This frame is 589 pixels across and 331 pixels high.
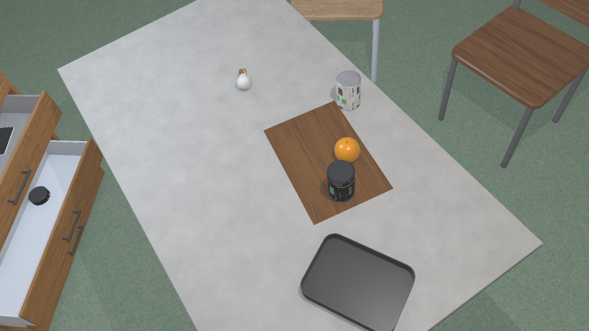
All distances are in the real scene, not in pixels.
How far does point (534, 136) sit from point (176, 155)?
5.692ft

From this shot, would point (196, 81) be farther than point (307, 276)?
Yes

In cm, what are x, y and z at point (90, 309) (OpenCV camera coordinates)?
(-87.4, 61.8, 212.5)

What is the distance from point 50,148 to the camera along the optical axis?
232.1cm

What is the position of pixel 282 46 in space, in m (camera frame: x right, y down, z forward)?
(-0.040, -0.416, 1.732)

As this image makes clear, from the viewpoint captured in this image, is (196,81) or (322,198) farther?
(196,81)

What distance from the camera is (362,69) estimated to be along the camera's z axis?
2.709 meters

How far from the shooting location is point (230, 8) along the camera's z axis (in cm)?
186.6

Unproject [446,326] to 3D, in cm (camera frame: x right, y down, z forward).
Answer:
(59.6, 62.9, 194.3)

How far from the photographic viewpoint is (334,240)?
1.317 m

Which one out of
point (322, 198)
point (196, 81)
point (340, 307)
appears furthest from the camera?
point (196, 81)

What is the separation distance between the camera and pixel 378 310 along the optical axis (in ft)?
3.956

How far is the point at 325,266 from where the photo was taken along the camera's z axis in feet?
4.198

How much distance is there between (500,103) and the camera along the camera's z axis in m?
2.494

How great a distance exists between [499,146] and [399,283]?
1.386 meters

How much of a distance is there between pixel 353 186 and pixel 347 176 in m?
0.063

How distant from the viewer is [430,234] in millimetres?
1301

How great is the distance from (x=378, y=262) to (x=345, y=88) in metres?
0.516

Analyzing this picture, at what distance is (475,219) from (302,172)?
0.489 meters

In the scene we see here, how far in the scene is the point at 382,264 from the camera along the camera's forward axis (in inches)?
49.88

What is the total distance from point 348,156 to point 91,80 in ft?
3.164

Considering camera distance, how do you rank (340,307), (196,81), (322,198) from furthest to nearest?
(196,81), (322,198), (340,307)
